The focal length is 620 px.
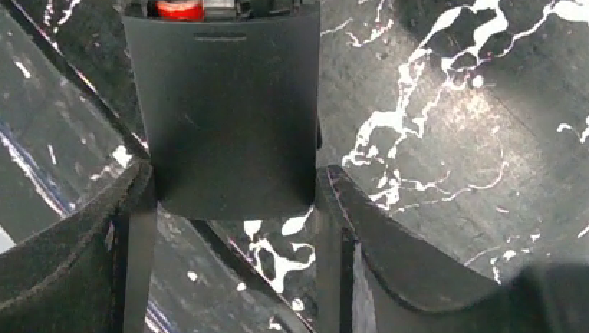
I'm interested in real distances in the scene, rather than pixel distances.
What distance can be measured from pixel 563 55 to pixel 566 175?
1.83 inches

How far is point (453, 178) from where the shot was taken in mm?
260

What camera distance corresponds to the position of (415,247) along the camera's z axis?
3.71 inches

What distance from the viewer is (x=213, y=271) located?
334mm

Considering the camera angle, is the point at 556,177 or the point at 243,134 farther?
the point at 556,177

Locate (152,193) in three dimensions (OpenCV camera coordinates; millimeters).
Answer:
(-30, 5, 131)

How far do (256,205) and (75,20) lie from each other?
0.682ft

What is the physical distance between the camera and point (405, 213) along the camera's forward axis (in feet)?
0.90

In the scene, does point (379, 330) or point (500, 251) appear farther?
point (500, 251)

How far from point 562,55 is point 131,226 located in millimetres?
181

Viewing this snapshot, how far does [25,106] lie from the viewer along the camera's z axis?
0.35 meters

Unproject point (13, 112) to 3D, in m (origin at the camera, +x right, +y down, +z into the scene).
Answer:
(-0.165, -0.032, 0.357)

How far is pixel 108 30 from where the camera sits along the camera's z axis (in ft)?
1.00

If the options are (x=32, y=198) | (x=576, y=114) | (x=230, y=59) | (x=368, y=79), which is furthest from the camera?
(x=32, y=198)

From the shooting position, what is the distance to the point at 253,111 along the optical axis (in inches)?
5.30

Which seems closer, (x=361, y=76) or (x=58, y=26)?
(x=361, y=76)

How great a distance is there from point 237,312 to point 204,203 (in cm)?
19.6

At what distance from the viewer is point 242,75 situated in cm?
12.9

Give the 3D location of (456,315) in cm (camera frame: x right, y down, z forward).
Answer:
(1.1, 1.0, 4.5)

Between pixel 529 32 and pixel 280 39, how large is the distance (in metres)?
0.14

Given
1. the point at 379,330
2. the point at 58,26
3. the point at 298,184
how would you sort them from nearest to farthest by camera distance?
the point at 379,330 → the point at 298,184 → the point at 58,26

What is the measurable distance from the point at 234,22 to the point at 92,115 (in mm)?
232

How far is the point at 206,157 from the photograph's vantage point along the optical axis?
0.465 ft
